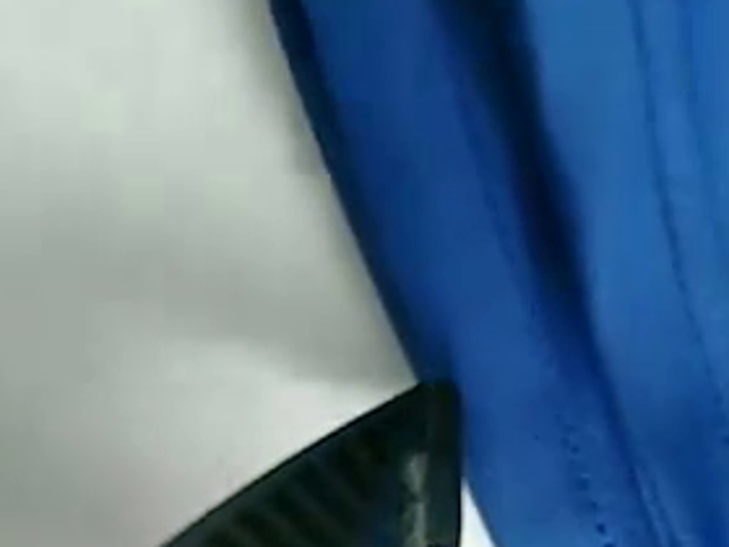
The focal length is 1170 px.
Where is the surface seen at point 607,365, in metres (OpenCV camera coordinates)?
(0.026, 0.010, 0.125)

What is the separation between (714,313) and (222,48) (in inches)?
2.30

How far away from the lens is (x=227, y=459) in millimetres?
132

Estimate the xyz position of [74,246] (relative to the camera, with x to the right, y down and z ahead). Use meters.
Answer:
(-0.029, -0.003, 0.126)

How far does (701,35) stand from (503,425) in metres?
0.05

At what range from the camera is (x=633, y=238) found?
12.0 cm

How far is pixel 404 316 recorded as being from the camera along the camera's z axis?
126 millimetres

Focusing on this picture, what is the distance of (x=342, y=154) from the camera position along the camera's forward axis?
0.12m

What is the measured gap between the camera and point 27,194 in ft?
0.41

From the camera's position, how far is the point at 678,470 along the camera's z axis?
127mm

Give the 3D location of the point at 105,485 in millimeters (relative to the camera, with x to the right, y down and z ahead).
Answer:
(-28, 23, 134)

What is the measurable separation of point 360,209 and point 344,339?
0.01 m

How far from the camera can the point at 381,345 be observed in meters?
0.13

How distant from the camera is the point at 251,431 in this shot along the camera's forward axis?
13.1cm

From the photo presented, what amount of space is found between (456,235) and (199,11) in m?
0.03

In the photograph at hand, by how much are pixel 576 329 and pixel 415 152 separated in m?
0.03

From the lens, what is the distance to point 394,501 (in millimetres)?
113
